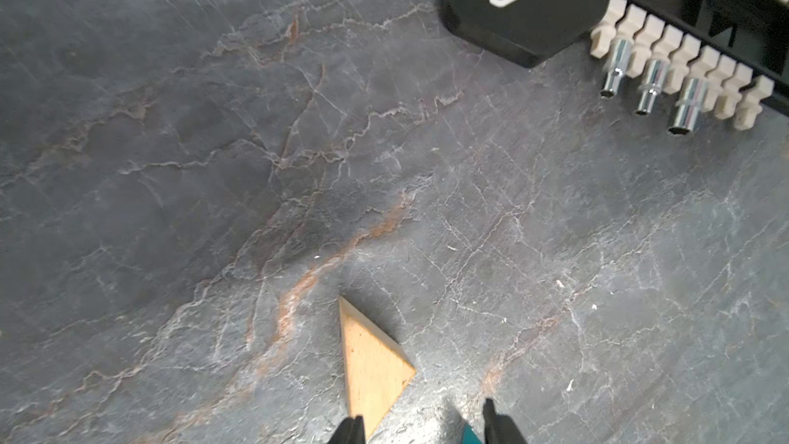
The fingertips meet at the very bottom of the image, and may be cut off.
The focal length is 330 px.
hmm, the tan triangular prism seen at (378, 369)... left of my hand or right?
left
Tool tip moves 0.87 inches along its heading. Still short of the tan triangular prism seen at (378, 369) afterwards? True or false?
true
